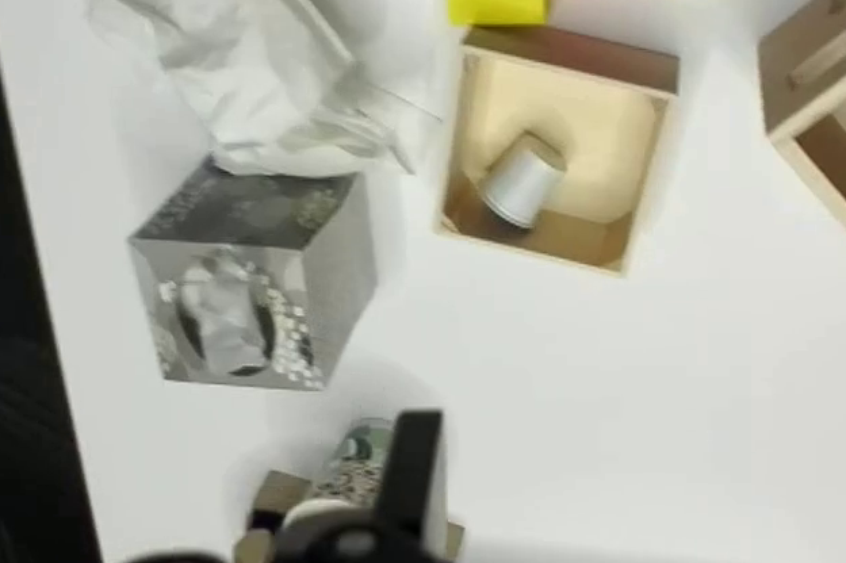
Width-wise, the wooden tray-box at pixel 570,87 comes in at 0.13 m.
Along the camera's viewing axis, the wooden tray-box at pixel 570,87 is 0.64 m out.
